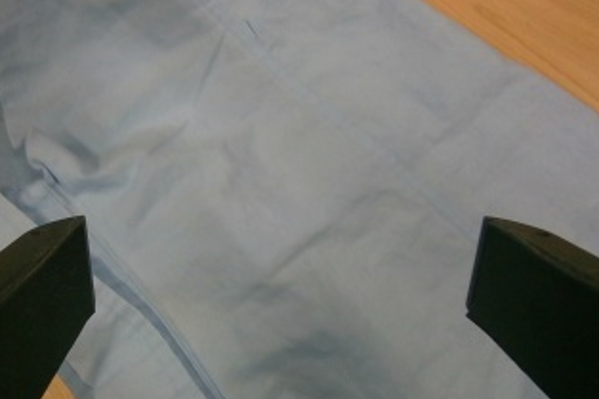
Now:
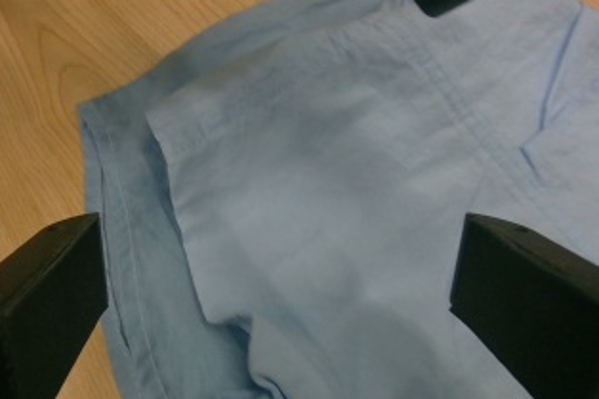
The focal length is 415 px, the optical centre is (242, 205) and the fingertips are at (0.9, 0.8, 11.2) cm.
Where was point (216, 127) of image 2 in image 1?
[12, 16]
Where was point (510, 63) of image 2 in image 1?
out of view
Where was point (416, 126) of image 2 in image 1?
[171, 11]
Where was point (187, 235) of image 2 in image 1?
[4, 98]
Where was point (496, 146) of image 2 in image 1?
[229, 20]
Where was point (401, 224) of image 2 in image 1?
[159, 76]
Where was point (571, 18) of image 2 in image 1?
out of view
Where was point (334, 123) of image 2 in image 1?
[109, 12]
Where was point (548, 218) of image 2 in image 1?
[264, 65]
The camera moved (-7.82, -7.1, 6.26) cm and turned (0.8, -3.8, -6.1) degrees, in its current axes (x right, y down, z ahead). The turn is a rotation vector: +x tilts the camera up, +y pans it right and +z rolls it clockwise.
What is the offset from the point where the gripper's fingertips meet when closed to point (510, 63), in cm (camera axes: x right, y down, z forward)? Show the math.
Same point in image 1: out of view, so can't triangulate
Estimated depth ≈ 16.0 cm
Right of the camera = (x − centre x) × depth / focal length = (510 − 242) × 16.0 / 415 = 10.3 cm
Down from the camera = (y − centre y) × depth / focal length = (63 − 205) × 16.0 / 415 = -5.5 cm
From the fingertips = (right, down, depth) − fingertips = (10.3, -5.5, 16.0) − (0.9, 0.8, 11.2) = (9.4, -6.3, 4.8) cm
Between the fingers? no
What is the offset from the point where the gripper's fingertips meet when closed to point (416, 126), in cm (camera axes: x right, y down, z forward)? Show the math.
Same point in image 1: (171, 11)
Lens distortion: small
Without the rotation = (171, 11) rotated by (-0.8, 3.8, 6.1) degrees = (220, 15)
Shift in x = 220 − 416 = -196 px
Pixels from centre = 220 − 242 = -22 px
Depth = (focal length × move right − pixels from centre × move ahead) / shift = (415 × (-7.82) − (-22) × 6.26) / (-196) = (-3245.3 − (-137.72)) / (-196) = -3107.58 / (-196) = 15.9 cm
Right of the camera = (x − centre x) × depth / focal length = (416 − 242) × 15.9 / 415 = 6.7 cm
Down from the camera = (y − centre y) × depth / focal length = (126 − 205) × 15.9 / 415 = -3.0 cm
From the fingertips = (right, down, depth) − fingertips = (6.7, -3.0, 15.9) − (0.9, 0.8, 11.2) = (5.8, -3.8, 4.7) cm
Between the fingers? no
